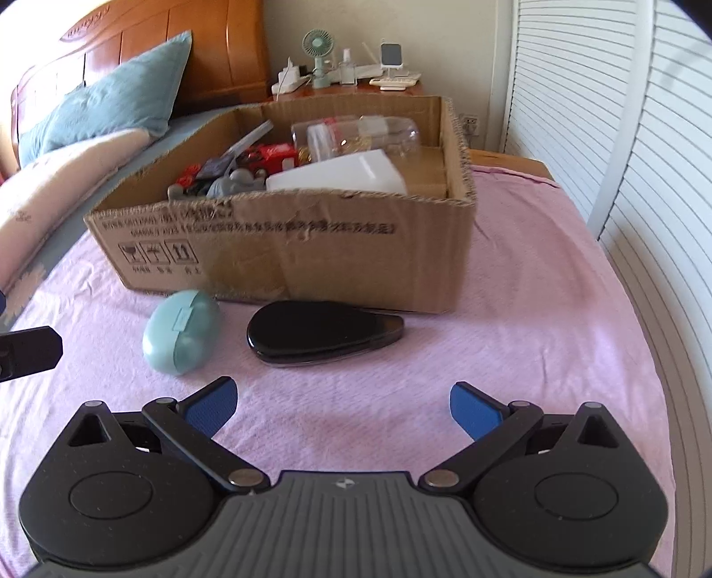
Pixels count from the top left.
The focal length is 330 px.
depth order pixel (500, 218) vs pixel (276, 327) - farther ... pixel (500, 218)
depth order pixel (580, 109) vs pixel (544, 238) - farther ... pixel (580, 109)
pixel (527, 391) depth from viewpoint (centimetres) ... 15.5
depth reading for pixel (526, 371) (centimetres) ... 16.2
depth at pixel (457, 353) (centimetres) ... 17.5
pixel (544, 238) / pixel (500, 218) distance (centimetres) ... 4.3
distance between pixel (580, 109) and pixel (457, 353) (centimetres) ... 71.2
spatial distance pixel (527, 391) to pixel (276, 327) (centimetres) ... 14.3
